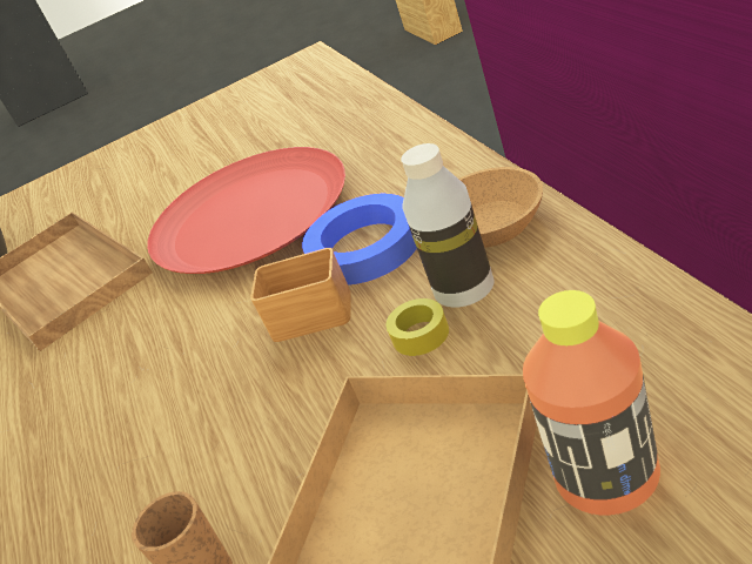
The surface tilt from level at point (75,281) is 0°.
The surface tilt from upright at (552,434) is 1°.
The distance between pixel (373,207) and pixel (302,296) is 16 cm.
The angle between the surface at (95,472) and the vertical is 90°.
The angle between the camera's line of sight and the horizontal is 35°.
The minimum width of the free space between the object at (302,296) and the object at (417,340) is 5 cm.
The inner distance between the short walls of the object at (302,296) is 7 cm.
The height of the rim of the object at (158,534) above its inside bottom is 5 cm.
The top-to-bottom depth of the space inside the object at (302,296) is 5 cm.
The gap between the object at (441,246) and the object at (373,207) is 5 cm.
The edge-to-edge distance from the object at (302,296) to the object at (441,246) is 8 cm.
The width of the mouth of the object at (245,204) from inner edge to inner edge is 23 cm.
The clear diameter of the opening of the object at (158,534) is 4 cm.
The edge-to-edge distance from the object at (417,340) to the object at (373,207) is 8 cm.
